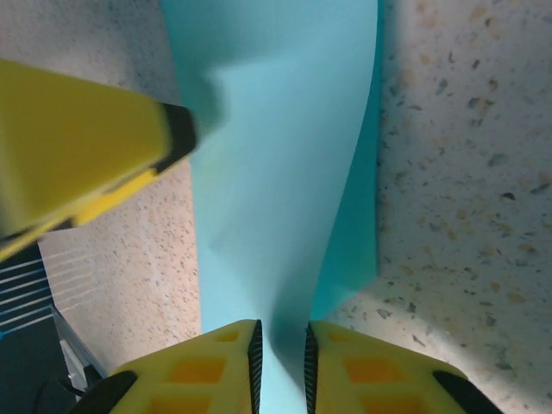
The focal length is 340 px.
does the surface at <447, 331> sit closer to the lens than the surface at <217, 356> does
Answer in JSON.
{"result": false}
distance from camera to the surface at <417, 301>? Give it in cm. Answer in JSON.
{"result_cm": 9.5}
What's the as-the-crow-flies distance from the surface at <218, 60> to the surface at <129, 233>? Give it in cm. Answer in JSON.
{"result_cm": 15.7}
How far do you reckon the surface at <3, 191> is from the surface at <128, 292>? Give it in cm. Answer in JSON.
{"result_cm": 23.4}
